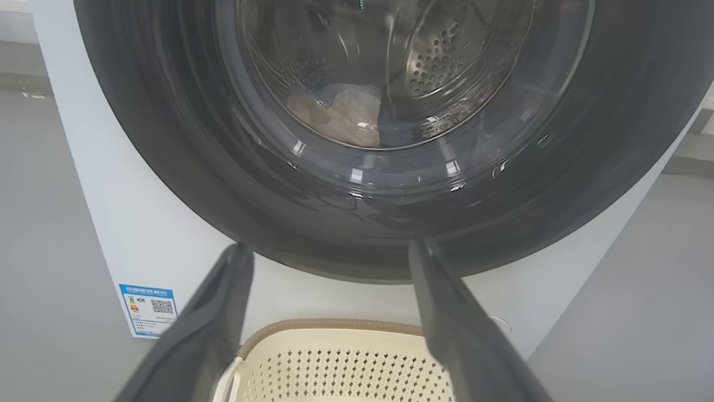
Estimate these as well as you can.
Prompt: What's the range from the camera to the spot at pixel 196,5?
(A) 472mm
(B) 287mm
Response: B

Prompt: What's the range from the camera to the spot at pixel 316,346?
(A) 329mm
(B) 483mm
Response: B

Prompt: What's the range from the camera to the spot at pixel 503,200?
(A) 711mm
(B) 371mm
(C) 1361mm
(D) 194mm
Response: B

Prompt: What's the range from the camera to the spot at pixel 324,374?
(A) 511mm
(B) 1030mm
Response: A

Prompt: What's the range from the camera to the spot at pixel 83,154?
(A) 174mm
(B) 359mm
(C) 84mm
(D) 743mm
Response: B

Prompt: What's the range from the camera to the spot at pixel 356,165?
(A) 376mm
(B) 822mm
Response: A

